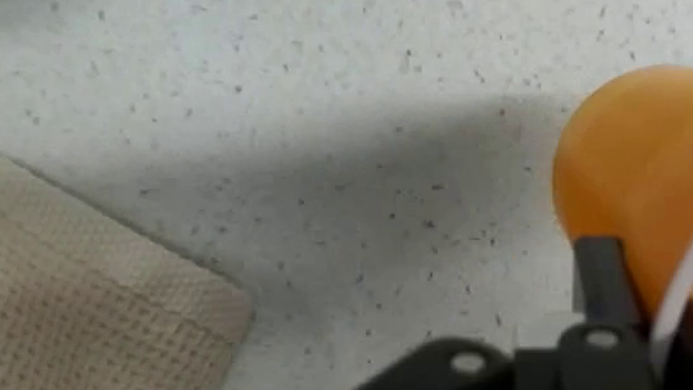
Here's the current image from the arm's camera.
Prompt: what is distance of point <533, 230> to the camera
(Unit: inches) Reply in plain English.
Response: Point <533, 230> lies at roughly 13 in from the camera.

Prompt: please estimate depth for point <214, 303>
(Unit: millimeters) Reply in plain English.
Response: The range from the camera to point <214, 303> is 323 mm.

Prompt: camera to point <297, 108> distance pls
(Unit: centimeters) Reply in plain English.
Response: Point <297, 108> sits 31 cm from the camera.

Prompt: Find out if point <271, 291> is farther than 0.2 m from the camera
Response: Yes

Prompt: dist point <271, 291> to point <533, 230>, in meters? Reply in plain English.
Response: The vector from point <271, 291> to point <533, 230> has a length of 0.09 m.

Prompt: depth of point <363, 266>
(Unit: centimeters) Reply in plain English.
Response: Measured from the camera, point <363, 266> is 33 cm away.

